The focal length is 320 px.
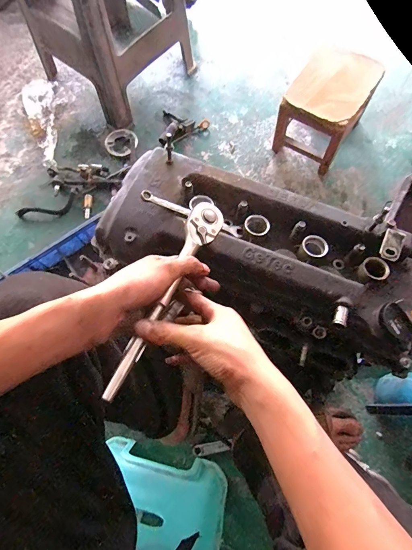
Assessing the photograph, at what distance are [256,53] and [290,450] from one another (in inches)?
82.30

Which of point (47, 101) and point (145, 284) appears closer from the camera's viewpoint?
point (145, 284)

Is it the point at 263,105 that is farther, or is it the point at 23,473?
the point at 263,105

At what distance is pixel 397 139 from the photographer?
125.3 cm

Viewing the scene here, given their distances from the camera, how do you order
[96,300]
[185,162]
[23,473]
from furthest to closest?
[185,162], [23,473], [96,300]

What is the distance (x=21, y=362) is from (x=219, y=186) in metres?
0.349

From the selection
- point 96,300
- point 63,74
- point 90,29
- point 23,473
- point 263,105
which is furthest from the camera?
point 63,74

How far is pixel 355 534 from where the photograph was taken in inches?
7.39

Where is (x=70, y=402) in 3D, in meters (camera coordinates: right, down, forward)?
(-0.184, 0.174, 0.432)

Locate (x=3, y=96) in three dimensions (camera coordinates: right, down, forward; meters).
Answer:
(-0.848, -0.744, 1.329)

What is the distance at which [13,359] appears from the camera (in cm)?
26.1

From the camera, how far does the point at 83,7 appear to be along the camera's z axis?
933mm

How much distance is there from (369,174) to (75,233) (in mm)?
1083

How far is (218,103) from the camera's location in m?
1.312

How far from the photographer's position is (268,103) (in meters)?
1.330

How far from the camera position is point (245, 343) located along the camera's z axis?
0.273 metres

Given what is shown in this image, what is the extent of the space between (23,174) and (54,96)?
1.222 ft

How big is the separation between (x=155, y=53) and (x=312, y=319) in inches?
46.94

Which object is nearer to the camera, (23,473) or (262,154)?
(23,473)

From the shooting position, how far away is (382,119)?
4.197ft

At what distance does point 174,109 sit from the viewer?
51.97 inches

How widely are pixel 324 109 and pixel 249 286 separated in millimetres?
798

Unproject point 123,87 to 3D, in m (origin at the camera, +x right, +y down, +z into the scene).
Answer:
(-0.303, -0.687, 1.164)
